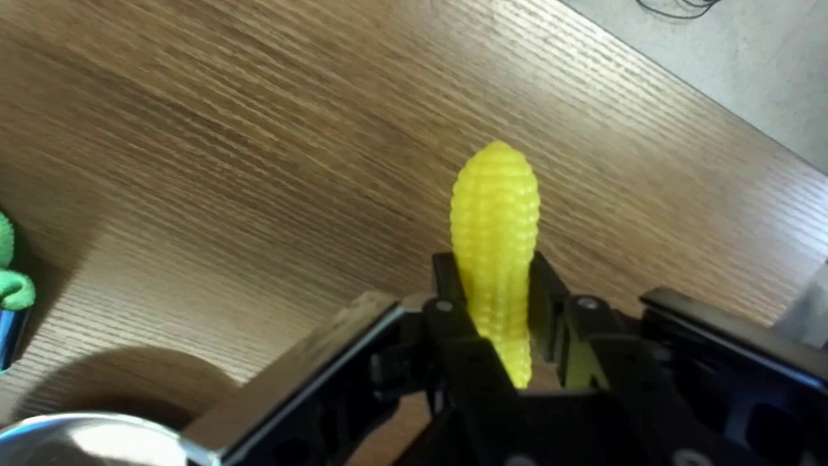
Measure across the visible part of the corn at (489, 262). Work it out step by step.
Physical span ~ 2.4 cm
Opposite edges: (456, 261), (529, 265)
Span in pixels = sqrt((529 - 456)**2 + (265 - 261)**2) = 73 px
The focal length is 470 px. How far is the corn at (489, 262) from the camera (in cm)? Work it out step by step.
Depth = focal length * physical span / span in pixels = 470 * 2.4 / 73 = 15.5 cm
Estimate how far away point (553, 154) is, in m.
0.235
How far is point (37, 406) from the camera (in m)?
0.255
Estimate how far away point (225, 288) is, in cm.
24.3
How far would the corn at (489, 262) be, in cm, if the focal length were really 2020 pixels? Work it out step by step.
Depth = focal length * physical span / span in pixels = 2020 * 2.4 / 73 = 66.4 cm
